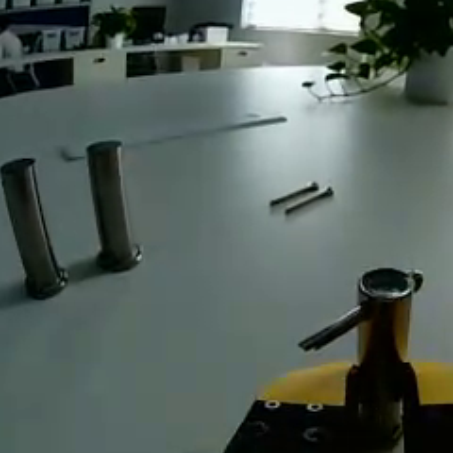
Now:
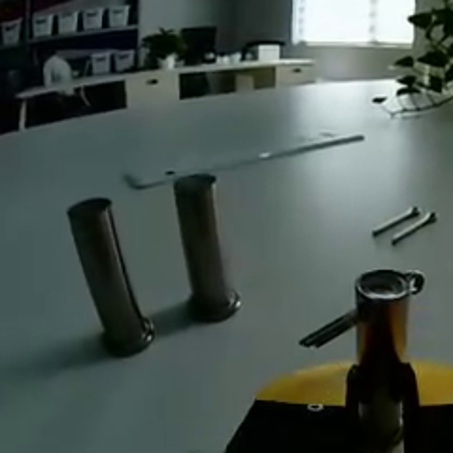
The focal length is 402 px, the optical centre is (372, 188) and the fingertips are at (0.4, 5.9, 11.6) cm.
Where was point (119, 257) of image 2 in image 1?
[39, 210]
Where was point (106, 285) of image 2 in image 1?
[29, 236]
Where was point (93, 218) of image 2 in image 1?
[20, 175]
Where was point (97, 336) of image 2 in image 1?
[21, 283]
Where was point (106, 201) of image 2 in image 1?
[31, 160]
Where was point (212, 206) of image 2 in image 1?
[117, 168]
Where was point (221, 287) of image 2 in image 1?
[125, 241]
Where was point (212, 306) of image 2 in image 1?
[117, 258]
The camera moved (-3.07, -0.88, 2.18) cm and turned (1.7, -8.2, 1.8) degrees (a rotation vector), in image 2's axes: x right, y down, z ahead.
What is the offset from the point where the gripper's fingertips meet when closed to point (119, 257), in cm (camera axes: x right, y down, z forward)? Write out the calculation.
Same point in image 1: (39, 210)
Lens distortion: too large to triangulate
Depth: about 13.3 cm
Right of the camera: about -9.9 cm
Down from the camera: about 2.7 cm
From the fingertips = (right, down, depth) - fingertips = (-9.9, 2.7, 13.3) - (0.4, 5.9, 11.6) = (-10.3, -3.2, 1.7) cm
Would the fingertips close on that exact spot? no
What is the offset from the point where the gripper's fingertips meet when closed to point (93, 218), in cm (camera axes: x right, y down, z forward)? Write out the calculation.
Same point in image 1: (20, 175)
Lens distortion: too large to triangulate
Depth: about 12.1 cm
Right of the camera: about -10.2 cm
Down from the camera: about 1.1 cm
From the fingertips = (right, down, depth) - fingertips = (-10.2, 1.1, 12.1) - (0.4, 5.9, 11.6) = (-10.6, -4.8, 0.5) cm
Would the fingertips close on that exact spot? no
